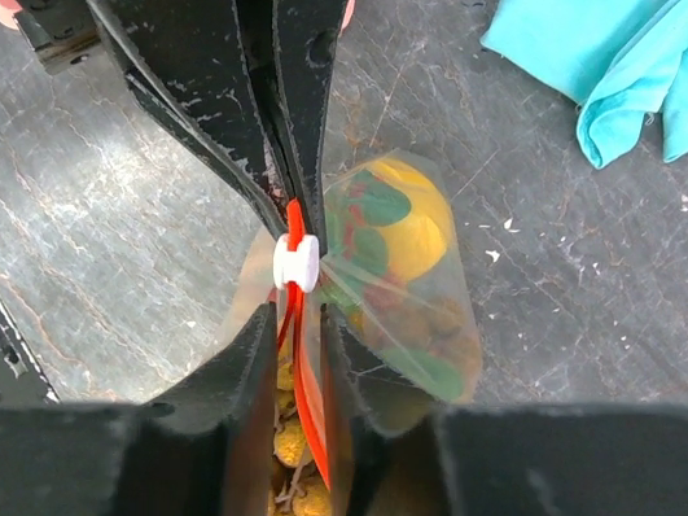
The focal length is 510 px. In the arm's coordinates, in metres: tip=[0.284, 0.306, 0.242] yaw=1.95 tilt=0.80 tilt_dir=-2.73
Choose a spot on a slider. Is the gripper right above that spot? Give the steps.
Slider: at (296, 262)
Where the gripper would land: (309, 247)
Error right in the picture ≈ 0.000 m
Error up in the picture ≈ 0.015 m, after correcting for the viewing angle (in raw pixels, the point is below the landing spot)
Picture right, in the arm's axes = (cos(yaw), sin(yaw)) = (cos(1.95), sin(1.95)) = (-0.370, 0.929)
Picture up, in the arm's axes = (-sin(yaw), cos(yaw)) = (-0.929, -0.370)
Move = error right × picture right + error up × picture up = 0.000 × (-0.370, 0.929) + 0.015 × (-0.929, -0.370) = (-0.014, -0.006) m
Goal = tip + move = (0.284, 0.306) + (-0.014, -0.006) = (0.270, 0.300) m
Distance to move = √((-0.014)² + (-0.006)²) = 0.015 m
Lined up (within 0.02 m)? 0.015 < 0.02, so yes
